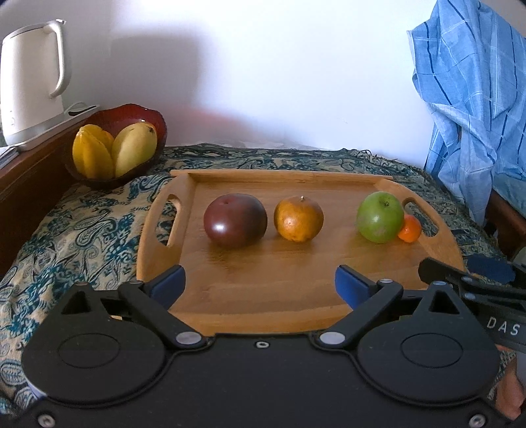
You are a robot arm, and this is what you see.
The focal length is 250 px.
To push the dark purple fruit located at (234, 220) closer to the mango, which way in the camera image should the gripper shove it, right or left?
left

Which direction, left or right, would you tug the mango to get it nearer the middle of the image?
right

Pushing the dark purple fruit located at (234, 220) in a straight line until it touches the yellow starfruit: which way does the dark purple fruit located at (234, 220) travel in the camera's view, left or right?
left

